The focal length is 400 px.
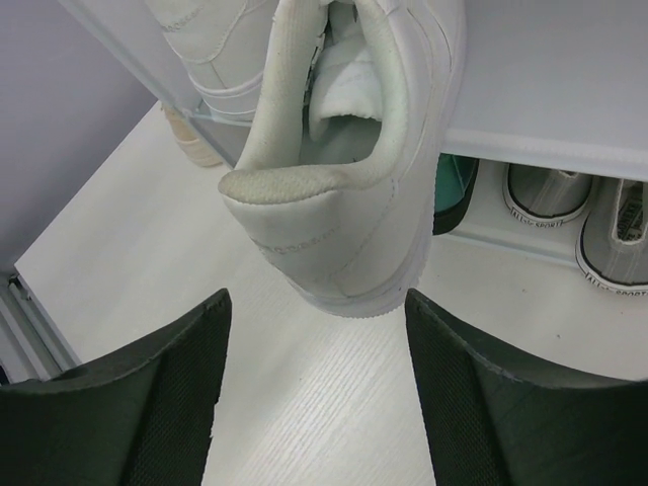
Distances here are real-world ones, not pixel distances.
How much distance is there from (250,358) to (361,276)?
24.5 centimetres

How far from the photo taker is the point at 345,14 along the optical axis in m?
0.184

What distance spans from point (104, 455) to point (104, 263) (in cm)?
49.4

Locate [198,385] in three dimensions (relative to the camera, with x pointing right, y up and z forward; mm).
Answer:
(-34, -39, 108)

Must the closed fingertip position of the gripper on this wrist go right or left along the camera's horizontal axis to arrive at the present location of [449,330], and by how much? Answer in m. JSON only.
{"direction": "right", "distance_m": 0.035}

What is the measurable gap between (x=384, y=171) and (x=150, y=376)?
11.2 cm

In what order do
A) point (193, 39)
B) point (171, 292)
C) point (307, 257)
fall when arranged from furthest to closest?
point (171, 292)
point (193, 39)
point (307, 257)

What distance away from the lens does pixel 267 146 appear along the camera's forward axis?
165 millimetres

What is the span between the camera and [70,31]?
490 millimetres

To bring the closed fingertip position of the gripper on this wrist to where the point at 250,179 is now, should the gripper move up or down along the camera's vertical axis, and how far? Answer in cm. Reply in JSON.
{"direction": "up", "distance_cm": 4.5}

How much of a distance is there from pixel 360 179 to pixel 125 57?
205 mm

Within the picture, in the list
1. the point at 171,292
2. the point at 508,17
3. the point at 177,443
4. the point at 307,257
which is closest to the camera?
the point at 177,443

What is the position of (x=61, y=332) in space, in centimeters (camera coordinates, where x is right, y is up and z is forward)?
(-31.9, -10.9, 47.9)

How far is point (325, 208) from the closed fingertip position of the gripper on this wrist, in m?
0.034

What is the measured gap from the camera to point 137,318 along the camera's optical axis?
0.450 metres

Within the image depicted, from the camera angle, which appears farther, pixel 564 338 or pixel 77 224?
pixel 77 224

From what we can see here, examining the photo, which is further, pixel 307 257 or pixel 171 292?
pixel 171 292

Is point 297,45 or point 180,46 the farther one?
point 180,46

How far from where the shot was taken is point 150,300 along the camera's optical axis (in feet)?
1.486

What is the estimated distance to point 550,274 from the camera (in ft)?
1.104

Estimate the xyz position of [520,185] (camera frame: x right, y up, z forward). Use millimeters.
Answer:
(163, 48, 323)

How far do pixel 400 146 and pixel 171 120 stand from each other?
0.374 metres

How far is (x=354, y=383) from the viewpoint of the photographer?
35.4cm

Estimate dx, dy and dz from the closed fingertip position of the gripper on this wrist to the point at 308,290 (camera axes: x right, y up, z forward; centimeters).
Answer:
(-0.5, -0.1, 4.2)

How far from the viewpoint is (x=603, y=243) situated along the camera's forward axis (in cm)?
27.1

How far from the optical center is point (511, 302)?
33.9 cm

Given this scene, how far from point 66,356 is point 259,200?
1.486 feet
